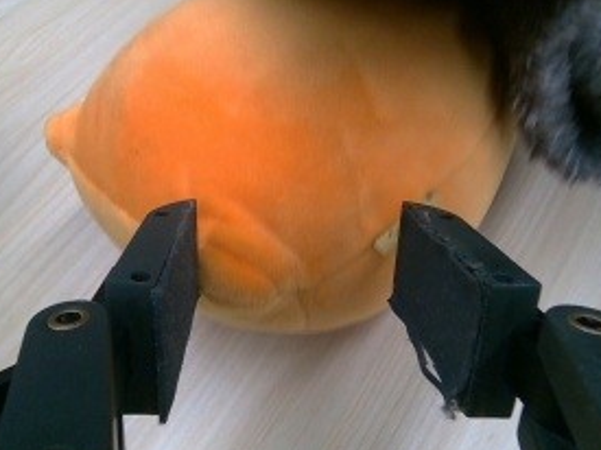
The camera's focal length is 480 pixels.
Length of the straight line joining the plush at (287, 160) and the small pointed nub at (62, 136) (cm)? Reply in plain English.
The 3D distance between the plush at (287, 160) and the small pointed nub at (62, 136) comes to 8.6 cm.
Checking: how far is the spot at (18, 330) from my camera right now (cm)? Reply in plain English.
The range from the camera to the spot at (18, 330) is 18.4 cm.
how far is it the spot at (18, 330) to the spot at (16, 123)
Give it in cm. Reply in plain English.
The spot at (18, 330) and the spot at (16, 123) sit about 12.6 cm from each other.
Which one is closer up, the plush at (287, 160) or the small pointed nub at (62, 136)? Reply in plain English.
Looking at the plush at (287, 160) and the small pointed nub at (62, 136), the camera sits closer to the plush.
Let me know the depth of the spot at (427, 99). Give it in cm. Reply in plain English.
The scene depth at the spot at (427, 99) is 14.5 cm.
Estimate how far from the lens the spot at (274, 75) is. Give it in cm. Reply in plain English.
Looking through the camera, the spot at (274, 75) is about 13.8 cm away.
